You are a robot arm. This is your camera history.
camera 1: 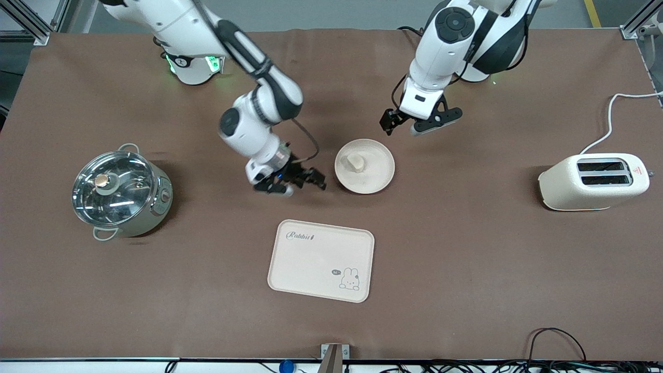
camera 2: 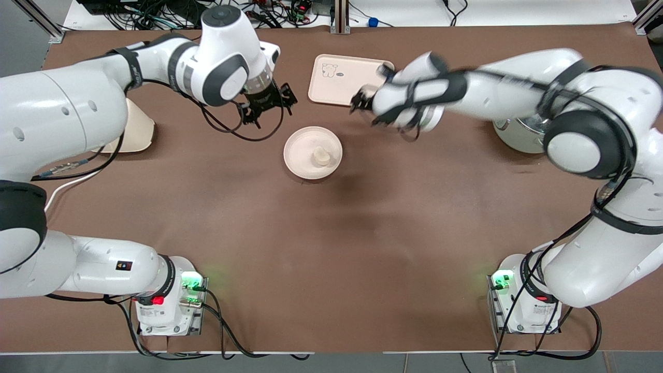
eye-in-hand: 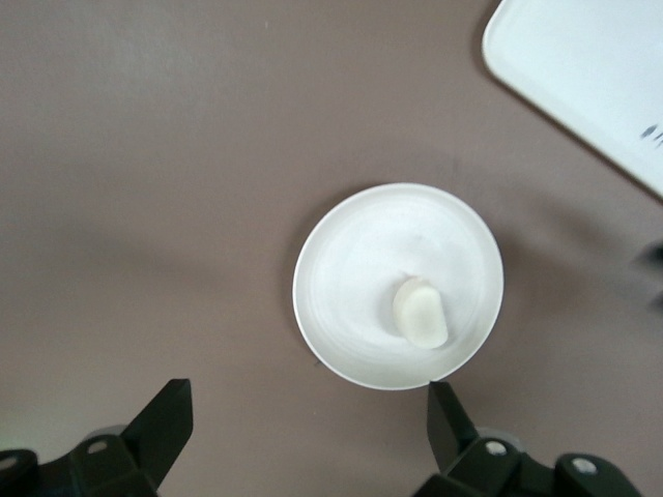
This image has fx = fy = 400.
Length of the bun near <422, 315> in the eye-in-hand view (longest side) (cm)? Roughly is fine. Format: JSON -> {"value_cm": 7}
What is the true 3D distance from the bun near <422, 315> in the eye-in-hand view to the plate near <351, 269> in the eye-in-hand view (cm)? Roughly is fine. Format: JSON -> {"value_cm": 8}
